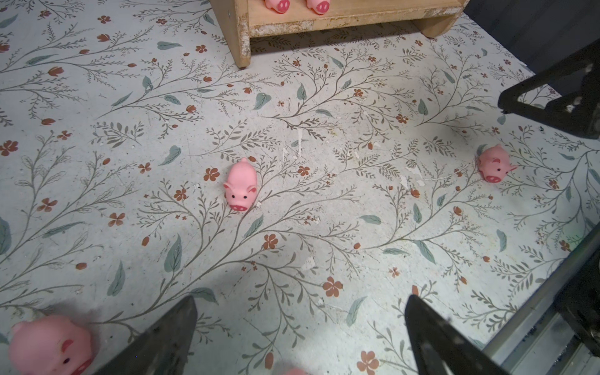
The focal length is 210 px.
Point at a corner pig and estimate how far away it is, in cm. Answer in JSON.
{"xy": [240, 185], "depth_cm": 20.7}
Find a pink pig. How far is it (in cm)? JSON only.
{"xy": [494, 166], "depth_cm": 27.9}
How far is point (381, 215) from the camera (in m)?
0.25
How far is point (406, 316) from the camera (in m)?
0.09
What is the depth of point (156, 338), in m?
0.07
